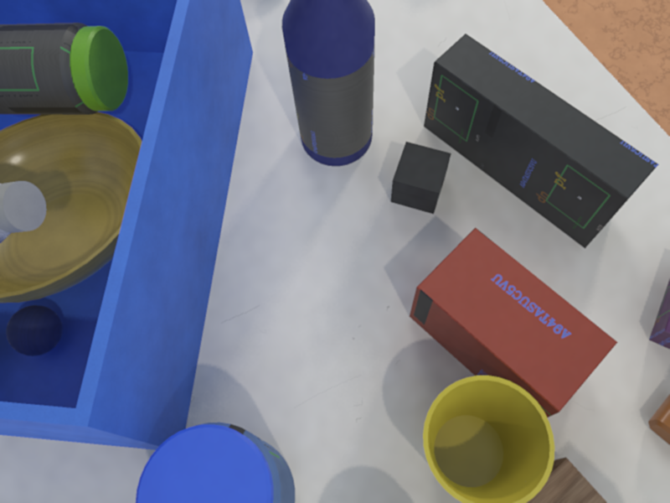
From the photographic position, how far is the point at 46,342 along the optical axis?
0.468 m

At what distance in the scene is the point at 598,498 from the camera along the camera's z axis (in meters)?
0.411

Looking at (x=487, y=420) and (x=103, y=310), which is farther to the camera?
(x=487, y=420)

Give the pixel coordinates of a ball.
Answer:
(34, 330)

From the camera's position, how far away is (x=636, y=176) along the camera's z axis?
1.419 ft

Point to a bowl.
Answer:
(75, 196)

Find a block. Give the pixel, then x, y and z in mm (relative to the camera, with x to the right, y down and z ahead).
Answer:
[420,177], at (70, -61, 498)

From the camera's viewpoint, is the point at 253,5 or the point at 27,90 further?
the point at 253,5

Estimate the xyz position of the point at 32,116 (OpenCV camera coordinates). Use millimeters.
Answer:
(-290, -130, 583)

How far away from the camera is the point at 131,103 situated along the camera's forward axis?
583 millimetres

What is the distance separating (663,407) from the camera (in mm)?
444

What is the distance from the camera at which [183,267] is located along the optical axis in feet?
1.431

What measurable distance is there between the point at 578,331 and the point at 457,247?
0.322 feet

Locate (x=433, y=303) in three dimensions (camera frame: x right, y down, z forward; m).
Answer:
(0.069, 0.037, 0.424)

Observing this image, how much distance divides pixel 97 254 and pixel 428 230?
0.874 ft

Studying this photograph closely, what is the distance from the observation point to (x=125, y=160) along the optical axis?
497mm

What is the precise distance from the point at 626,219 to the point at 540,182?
0.306 ft

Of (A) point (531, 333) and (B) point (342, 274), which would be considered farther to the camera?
(B) point (342, 274)

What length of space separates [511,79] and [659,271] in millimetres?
201

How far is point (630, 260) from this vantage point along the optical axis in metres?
0.504

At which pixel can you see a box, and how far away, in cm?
[532, 140], 45.8 cm
